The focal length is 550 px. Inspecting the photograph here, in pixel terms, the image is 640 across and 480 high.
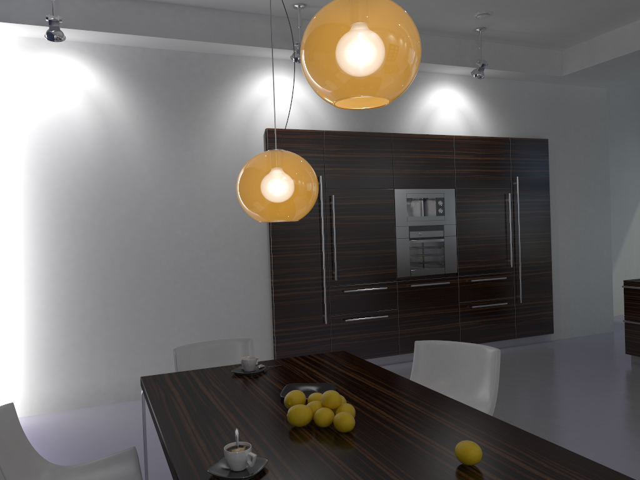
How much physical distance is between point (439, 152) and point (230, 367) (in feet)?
13.4

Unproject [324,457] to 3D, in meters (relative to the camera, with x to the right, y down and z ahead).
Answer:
(0.01, 0.67, 1.71)

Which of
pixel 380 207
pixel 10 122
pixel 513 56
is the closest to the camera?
pixel 10 122

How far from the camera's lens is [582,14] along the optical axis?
17.8ft

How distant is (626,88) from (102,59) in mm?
7640

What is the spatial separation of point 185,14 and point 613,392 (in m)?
4.96

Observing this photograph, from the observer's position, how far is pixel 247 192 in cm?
228

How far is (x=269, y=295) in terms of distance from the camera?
5.50 metres

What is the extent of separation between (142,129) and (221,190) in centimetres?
90

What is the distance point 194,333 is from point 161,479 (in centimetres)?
194

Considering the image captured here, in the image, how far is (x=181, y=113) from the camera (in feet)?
17.0

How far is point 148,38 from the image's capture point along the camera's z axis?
481cm

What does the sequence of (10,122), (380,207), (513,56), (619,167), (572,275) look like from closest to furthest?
(10,122) < (380,207) < (513,56) < (572,275) < (619,167)

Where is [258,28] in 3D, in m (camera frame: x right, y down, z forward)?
(-0.57, -1.96, 5.14)

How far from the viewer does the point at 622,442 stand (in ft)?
12.1

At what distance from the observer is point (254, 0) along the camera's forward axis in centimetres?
483

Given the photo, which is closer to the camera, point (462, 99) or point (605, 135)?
point (462, 99)

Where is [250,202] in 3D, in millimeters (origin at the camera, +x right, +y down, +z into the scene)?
(-285, -153, 2284)

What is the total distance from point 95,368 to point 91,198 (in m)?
1.50

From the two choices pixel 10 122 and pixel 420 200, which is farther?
pixel 420 200

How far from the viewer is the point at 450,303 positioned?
6.26 metres

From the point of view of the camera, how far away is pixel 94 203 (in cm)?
488

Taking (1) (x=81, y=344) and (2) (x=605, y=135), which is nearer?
(1) (x=81, y=344)
